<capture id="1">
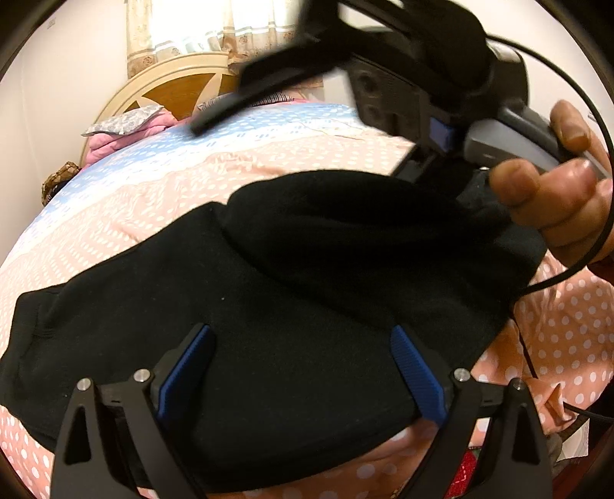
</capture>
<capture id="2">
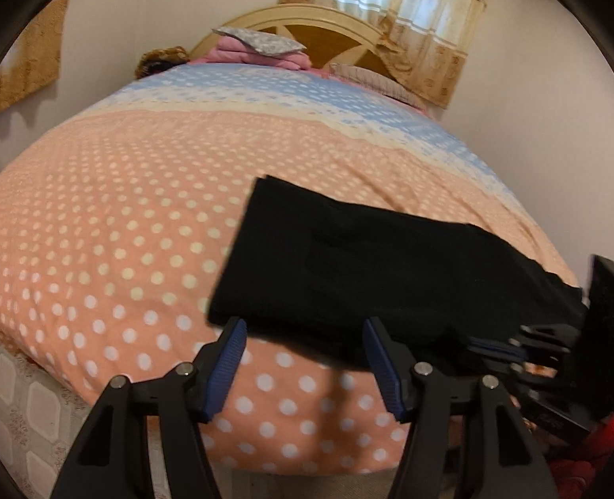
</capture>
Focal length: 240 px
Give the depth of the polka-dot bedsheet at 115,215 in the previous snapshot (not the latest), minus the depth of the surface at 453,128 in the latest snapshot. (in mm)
-1450mm

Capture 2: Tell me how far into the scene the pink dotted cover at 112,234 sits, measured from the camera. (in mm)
149mm

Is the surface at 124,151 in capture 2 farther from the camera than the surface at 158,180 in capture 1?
no

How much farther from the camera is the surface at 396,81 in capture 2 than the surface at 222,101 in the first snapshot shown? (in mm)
1354mm

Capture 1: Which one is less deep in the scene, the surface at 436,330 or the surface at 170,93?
the surface at 436,330

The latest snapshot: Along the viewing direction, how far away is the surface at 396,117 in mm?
726mm

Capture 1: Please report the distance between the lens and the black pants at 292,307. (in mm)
118mm

